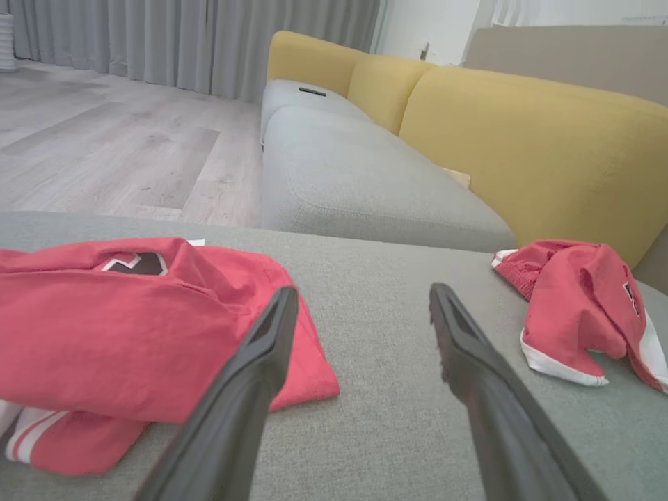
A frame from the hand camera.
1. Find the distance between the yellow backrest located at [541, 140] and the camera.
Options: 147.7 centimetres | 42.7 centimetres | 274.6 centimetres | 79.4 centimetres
79.4 centimetres
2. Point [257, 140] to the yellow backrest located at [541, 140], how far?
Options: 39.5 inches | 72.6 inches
72.6 inches
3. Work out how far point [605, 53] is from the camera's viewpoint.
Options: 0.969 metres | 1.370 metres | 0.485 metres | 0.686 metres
0.969 metres
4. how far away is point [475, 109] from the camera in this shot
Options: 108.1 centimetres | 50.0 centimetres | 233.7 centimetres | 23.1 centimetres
108.1 centimetres
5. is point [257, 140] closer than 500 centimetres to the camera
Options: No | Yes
Yes
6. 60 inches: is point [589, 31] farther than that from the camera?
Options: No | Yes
No
